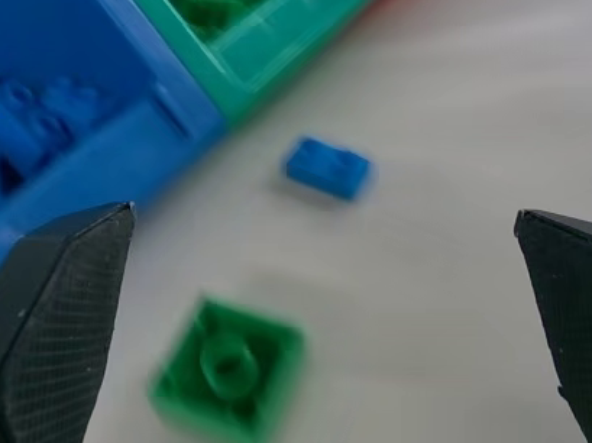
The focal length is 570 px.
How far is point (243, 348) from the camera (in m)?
0.153
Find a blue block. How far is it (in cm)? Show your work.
Position in the image: (333, 170)
Opposite edges: (291, 153), (363, 181)
Size in pixels = √((363 − 291)² + (181 − 153)²) = 77 px
Real size ≈ 3.0 cm
Distance = focal length × real size / size in pixels = 570 × 3.0 / 77 = 22.2 cm
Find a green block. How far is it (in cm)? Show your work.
Position in the image: (226, 382)
Opposite edges: (204, 433), (252, 315)
Size in pixels = √((252 − 204)² + (433 − 315)²) = 127 px
Real size ≈ 3.3 cm
Distance = focal length × real size / size in pixels = 570 × 3.3 / 127 = 14.8 cm
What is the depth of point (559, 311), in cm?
8.7
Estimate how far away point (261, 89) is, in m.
0.223
